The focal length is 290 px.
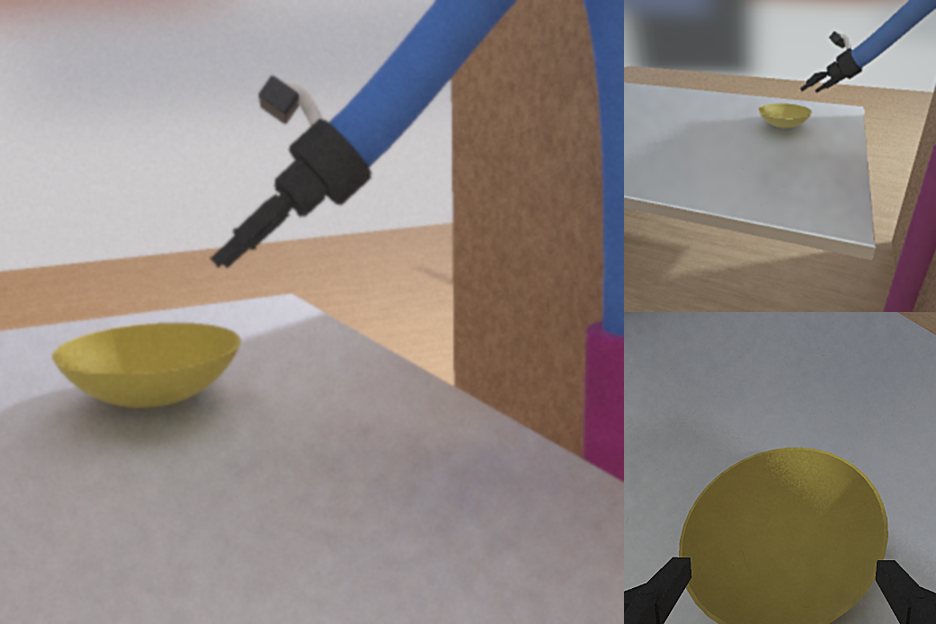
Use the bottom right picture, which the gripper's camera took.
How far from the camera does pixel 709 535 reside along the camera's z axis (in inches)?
10.70

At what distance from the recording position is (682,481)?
36.3 cm

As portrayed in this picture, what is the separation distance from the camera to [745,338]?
58.5 centimetres

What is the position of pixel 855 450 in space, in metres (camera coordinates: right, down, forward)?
(0.087, -0.019, 0.336)

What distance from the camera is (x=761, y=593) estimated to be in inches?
9.57

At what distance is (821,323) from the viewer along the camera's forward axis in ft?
1.838

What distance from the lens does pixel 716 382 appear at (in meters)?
0.501

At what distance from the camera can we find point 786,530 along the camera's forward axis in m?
0.282

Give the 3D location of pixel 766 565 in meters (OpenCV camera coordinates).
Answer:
(-0.012, 0.090, 0.263)

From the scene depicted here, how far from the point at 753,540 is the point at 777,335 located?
426 millimetres

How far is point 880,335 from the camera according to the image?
488mm

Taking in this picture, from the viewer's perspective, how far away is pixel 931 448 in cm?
31.6

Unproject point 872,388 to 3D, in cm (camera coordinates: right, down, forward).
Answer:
(12.7, -10.7, 40.3)
